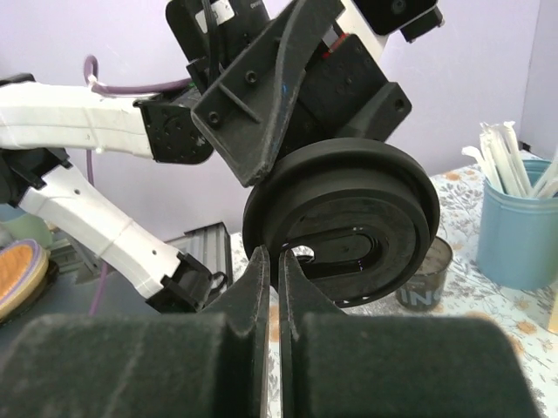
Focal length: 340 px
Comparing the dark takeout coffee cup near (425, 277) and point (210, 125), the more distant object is the dark takeout coffee cup near (425, 277).
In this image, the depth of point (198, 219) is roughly 80.0 cm.
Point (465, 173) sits 75.9 cm from the camera.
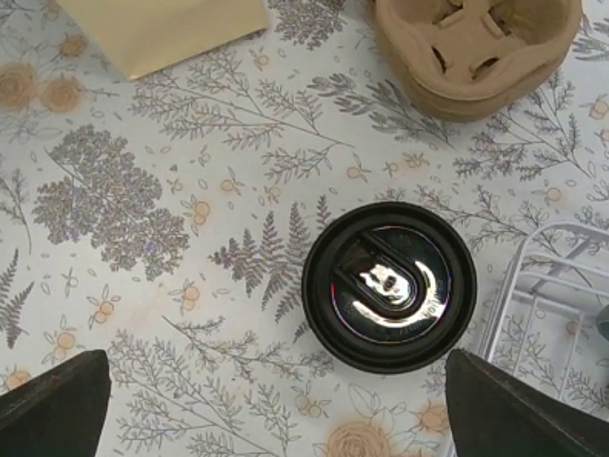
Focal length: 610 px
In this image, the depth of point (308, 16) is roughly 45.6 cm.
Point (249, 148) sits 43.5 cm from the camera.
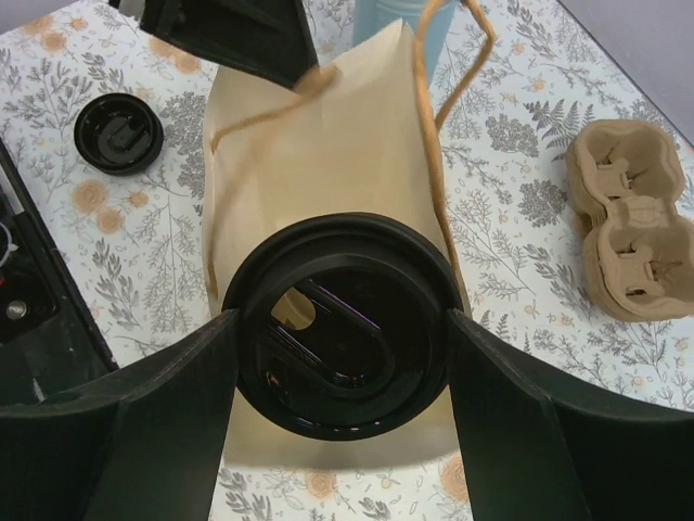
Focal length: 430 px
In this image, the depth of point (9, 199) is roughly 47.7 cm.
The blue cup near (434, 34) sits 43.0 cm from the camera.
